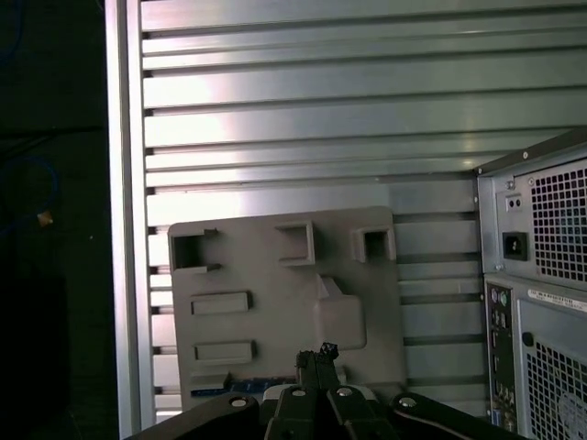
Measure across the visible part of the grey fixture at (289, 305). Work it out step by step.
True size ≈ 21.8 cm
Opposite edges: (174, 316), (399, 296)
Size in pixels = √((399 - 174)² + (316 - 296)²) = 226 px
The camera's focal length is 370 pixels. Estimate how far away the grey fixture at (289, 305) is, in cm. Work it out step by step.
Depth = focal length · true size / size in pixels = 370 · 21.8 / 226 = 35.7 cm
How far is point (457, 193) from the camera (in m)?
0.352
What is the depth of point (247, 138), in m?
0.362
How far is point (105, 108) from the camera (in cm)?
122.6
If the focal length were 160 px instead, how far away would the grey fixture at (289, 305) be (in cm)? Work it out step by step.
Depth = focal length · true size / size in pixels = 160 · 21.8 / 226 = 15.4 cm
